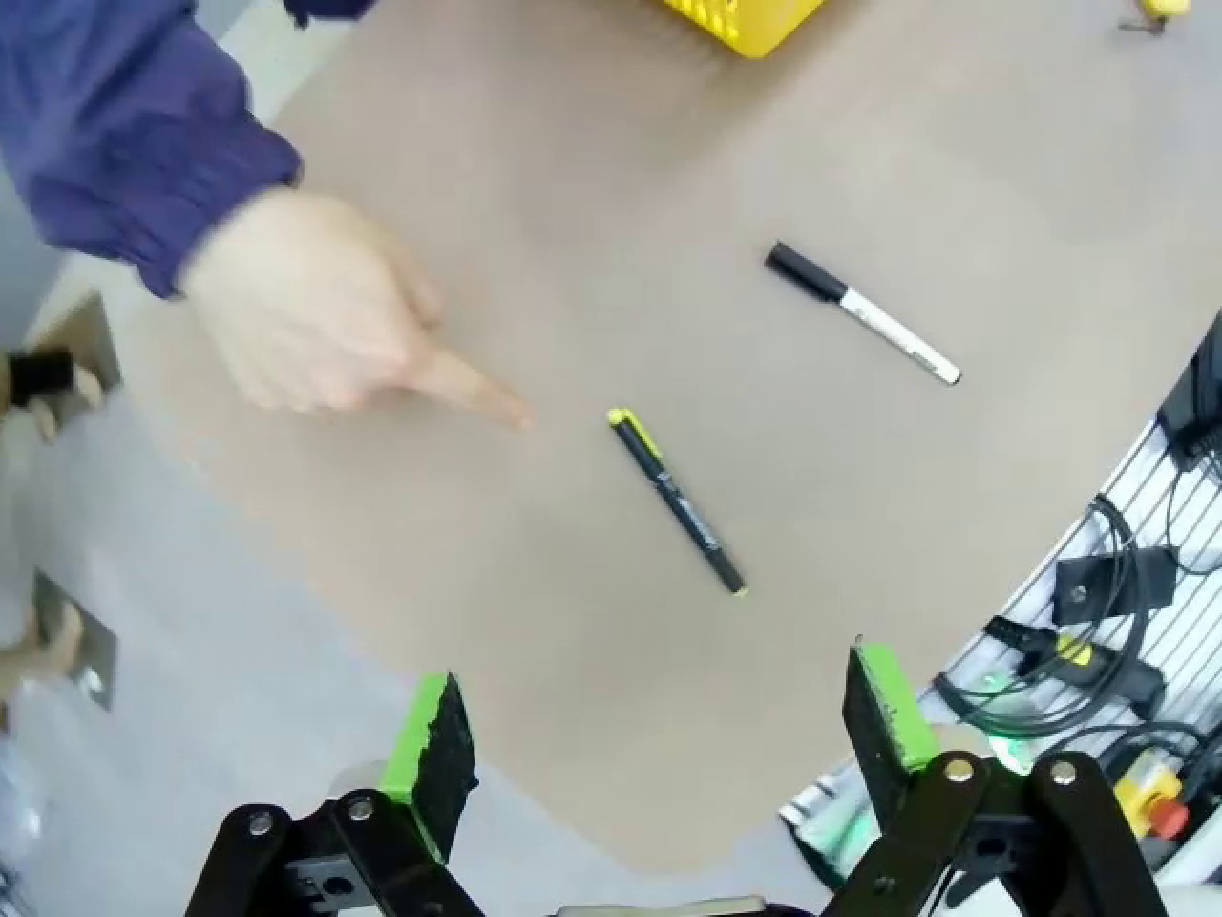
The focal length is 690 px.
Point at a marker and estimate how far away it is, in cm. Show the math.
Pixel: (621, 419)
Endpoints: (615, 409), (745, 593)
Apparent span = √((745 − 615)² + (593 − 409)²) = 225 px
Physical span ≈ 13.5 cm
Depth = focal length × physical span / apparent span = 690 × 13.5 / 225 = 41.4 cm
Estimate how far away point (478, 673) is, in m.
0.44
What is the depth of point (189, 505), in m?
1.38
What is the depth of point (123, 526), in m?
1.41
